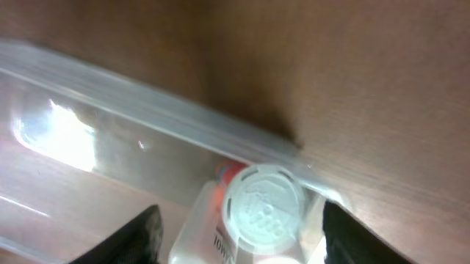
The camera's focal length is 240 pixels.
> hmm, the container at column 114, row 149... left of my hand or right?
Left
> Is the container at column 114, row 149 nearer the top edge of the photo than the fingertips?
Yes
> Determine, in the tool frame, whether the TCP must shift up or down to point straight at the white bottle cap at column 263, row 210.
Down
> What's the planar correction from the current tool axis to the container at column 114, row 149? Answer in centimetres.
Left by 12.8 cm / down by 5.2 cm
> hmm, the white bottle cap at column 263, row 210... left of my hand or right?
Right
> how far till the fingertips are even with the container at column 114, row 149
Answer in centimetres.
15.1 cm
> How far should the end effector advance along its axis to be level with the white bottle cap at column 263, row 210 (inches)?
1.2 in
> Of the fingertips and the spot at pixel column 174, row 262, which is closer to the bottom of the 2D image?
The spot at pixel column 174, row 262
